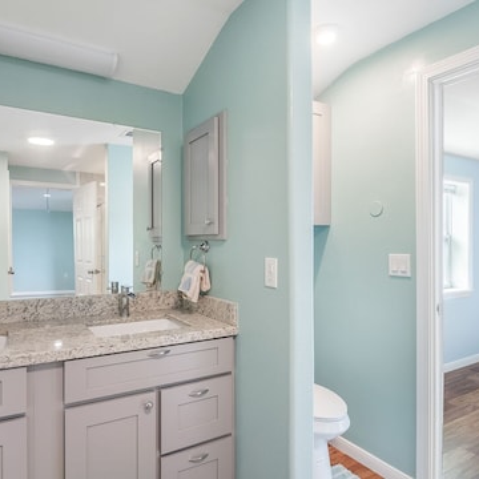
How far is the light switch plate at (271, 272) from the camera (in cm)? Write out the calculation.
Opposite edges: (271, 257), (271, 287)
Real span ≈ 12.5 cm
Apparent span = 287 − 257 = 30 px
Focal length ≈ 350 px
Distance from the camera = focal length × real span ÷ apparent span = 350 × 12.5 ÷ 30 = 145.8 cm
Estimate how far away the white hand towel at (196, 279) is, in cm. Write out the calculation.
Opposite edges: (194, 260), (194, 303)
Real span ≈ 22.5 cm
Apparent span = 303 − 260 = 43 px
Distance from the camera = focal length × real span ÷ apparent span = 350 × 22.5 ÷ 43 = 183.1 cm
